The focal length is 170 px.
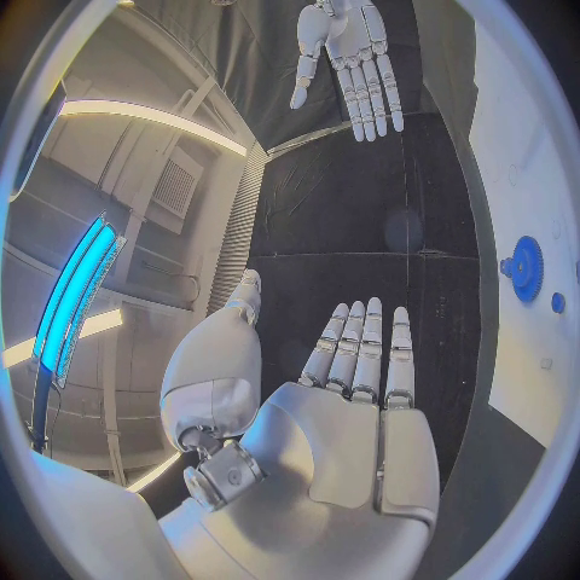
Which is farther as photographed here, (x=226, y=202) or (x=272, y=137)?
(x=226, y=202)

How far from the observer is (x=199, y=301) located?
1250 mm

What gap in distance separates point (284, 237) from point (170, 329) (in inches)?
50.68

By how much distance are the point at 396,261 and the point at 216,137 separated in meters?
1.517

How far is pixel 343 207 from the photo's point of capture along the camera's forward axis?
29.70 inches

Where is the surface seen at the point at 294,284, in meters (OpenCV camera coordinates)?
(0.008, -0.028, 0.826)

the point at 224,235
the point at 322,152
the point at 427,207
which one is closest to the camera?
the point at 427,207

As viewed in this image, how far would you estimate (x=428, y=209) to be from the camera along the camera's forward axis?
0.553 m

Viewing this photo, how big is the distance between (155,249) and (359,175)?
1696mm

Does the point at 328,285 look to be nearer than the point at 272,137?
Yes

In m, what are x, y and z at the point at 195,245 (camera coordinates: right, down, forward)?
(-0.930, -0.348, 1.381)

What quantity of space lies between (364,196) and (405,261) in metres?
0.321

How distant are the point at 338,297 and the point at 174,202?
1590mm

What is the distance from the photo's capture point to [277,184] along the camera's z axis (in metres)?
1.031

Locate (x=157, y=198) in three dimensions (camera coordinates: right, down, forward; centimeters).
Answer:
(-122.3, -67.2, 109.7)

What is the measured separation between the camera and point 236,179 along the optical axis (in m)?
1.359

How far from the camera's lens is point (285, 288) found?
33.40 inches

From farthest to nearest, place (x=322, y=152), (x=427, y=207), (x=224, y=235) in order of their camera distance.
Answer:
(x=224, y=235) > (x=322, y=152) > (x=427, y=207)

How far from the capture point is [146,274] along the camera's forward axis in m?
1.155

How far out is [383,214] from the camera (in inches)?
25.64

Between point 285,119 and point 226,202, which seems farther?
point 226,202

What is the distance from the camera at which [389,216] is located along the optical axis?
0.636 m

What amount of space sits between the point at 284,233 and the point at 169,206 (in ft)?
3.952
